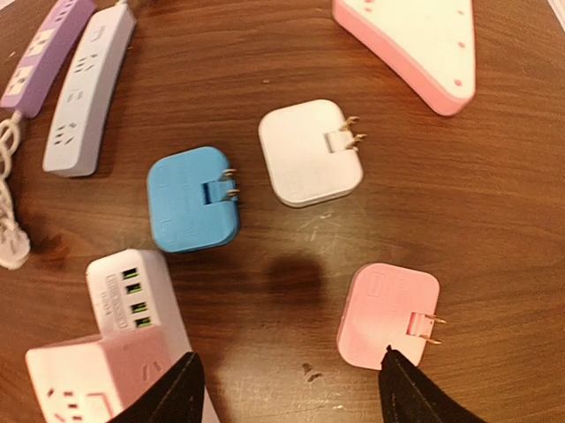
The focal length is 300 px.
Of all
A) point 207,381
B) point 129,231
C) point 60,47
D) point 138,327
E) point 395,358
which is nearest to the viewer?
point 395,358

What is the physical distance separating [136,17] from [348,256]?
30.9cm

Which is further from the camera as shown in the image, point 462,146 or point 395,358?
point 462,146

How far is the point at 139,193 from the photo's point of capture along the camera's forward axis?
205 millimetres

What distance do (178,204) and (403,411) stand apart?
16.6 centimetres

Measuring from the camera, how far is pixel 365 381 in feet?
0.561

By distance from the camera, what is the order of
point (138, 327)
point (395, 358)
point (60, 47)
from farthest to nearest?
1. point (60, 47)
2. point (138, 327)
3. point (395, 358)

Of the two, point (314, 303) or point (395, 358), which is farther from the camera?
point (314, 303)

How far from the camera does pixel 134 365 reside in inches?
4.55

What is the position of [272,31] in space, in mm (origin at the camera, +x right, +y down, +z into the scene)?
(-12, -151, 223)

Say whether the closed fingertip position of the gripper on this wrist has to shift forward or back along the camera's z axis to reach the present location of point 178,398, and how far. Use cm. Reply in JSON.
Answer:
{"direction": "back", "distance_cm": 1.9}

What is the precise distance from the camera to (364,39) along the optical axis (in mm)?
206

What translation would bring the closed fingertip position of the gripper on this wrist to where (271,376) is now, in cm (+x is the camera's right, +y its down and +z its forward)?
(-1.2, 5.6, 8.4)

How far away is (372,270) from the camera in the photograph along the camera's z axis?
0.168 metres

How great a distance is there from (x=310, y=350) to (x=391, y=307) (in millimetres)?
59

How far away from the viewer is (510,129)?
7.61 inches

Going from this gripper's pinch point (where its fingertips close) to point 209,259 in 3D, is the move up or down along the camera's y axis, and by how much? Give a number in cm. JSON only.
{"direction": "up", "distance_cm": 2.1}

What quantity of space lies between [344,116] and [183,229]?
0.134 m

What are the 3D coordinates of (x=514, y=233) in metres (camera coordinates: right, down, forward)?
(0.170, 0.018, 0.179)

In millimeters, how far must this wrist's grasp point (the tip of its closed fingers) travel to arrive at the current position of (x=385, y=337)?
90

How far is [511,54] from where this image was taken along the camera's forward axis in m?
0.206

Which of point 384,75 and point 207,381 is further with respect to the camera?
point 384,75

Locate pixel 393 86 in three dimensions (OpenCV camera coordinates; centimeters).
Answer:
(8.1, -9.4, 20.6)

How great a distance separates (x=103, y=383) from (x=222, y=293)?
101mm

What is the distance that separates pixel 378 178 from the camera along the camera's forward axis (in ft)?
0.638

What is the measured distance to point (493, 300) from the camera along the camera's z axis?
173mm

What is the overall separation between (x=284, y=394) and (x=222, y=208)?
13.0 centimetres
